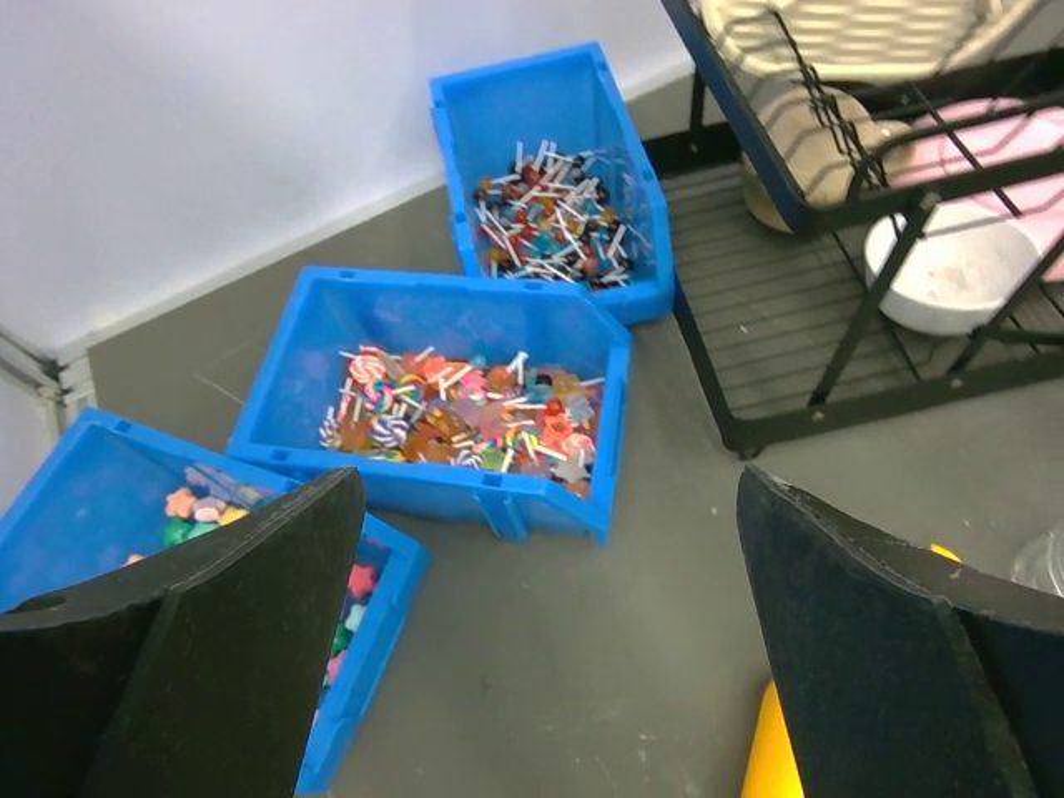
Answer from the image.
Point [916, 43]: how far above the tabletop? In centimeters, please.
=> around 22 centimetres
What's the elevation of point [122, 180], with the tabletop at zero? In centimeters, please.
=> around 11 centimetres
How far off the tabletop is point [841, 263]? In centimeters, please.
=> around 0 centimetres
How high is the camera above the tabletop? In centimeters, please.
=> around 46 centimetres
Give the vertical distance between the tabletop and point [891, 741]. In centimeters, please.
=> around 36 centimetres
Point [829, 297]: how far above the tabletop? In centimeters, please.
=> around 0 centimetres
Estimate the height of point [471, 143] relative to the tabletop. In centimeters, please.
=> around 5 centimetres
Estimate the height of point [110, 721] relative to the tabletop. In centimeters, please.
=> around 39 centimetres
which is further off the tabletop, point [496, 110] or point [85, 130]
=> point [85, 130]
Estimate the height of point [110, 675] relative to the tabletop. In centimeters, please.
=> around 39 centimetres
